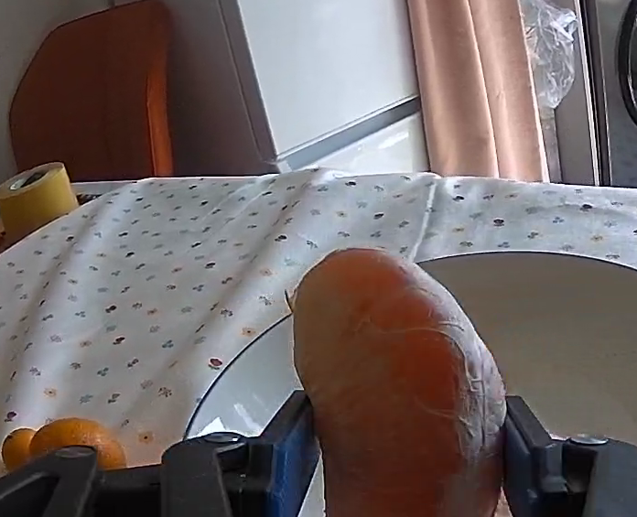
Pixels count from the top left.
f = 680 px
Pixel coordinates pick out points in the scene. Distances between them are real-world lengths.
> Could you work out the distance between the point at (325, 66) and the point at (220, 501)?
About 1081 millimeters
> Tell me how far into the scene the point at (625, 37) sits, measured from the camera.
About 1509 millimeters
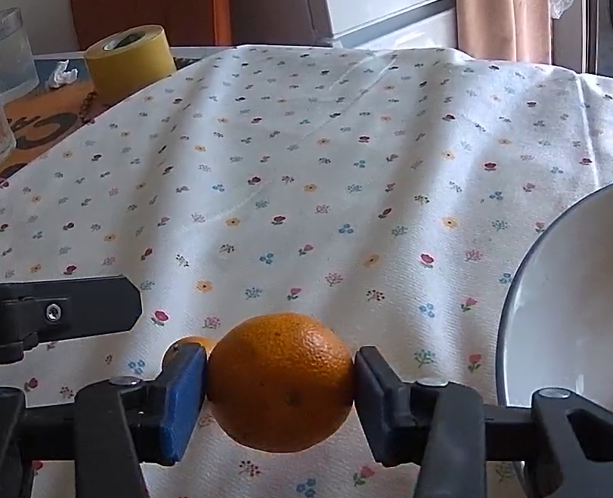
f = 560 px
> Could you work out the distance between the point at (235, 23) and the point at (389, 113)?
About 863 millimeters
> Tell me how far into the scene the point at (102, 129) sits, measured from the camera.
About 407 millimeters
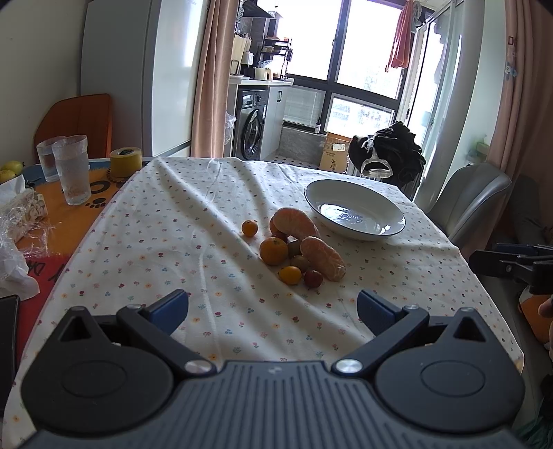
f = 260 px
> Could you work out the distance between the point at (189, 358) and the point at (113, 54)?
About 1271 millimeters
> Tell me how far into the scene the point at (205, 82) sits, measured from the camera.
About 1125 millimeters
